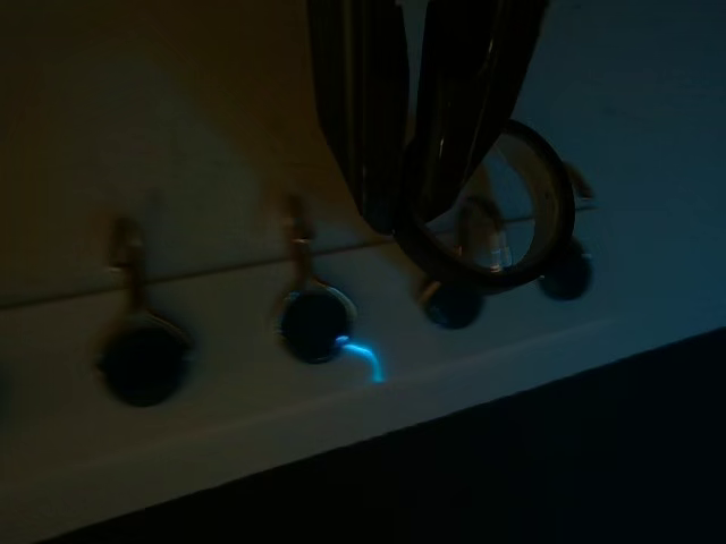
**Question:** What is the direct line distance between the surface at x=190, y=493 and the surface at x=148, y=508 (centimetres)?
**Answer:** 1.0 cm

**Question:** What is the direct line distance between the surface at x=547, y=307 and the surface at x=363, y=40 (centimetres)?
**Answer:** 10.8 cm

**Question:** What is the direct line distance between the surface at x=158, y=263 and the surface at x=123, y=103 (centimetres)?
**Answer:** 3.8 cm

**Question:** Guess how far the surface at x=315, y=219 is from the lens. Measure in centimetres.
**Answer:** 11.7 cm

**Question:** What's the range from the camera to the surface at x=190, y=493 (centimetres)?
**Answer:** 11.0 cm

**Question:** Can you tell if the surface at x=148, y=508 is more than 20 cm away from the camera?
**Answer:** No

